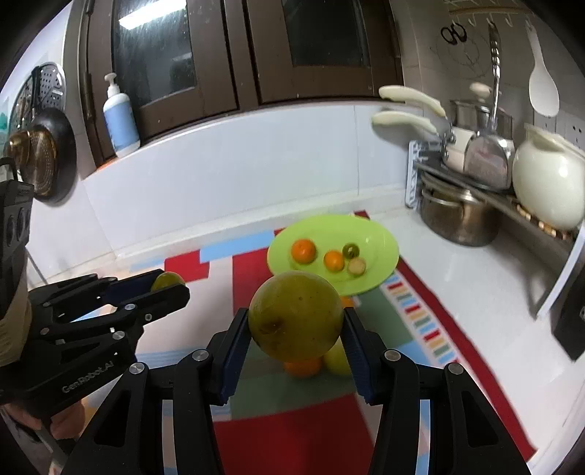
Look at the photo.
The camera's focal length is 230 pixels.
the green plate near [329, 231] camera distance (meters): 0.43
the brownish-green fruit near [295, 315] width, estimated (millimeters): 45
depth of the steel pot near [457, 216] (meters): 0.33
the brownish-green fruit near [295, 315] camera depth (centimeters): 9
